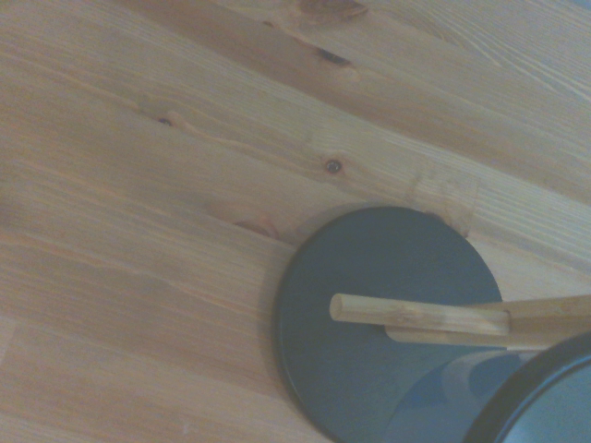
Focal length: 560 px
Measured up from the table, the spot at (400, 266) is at 1.5 centimeters.
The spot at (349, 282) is 1.5 centimeters above the table.
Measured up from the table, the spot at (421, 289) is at 1.6 centimeters.
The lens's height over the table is 34.2 centimeters.
